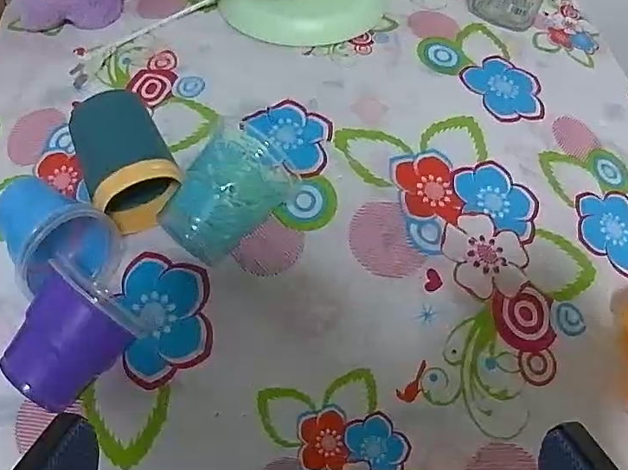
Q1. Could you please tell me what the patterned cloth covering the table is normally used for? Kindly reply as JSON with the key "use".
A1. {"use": "covering and protecting a table"}

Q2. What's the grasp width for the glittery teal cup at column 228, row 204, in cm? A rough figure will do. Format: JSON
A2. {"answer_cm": 9}

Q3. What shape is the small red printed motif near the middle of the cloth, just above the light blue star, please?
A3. It is shaped like a heart.

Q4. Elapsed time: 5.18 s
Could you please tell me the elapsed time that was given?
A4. 5.18 s

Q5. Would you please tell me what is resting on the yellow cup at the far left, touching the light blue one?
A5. That cup is purple, not yellow.

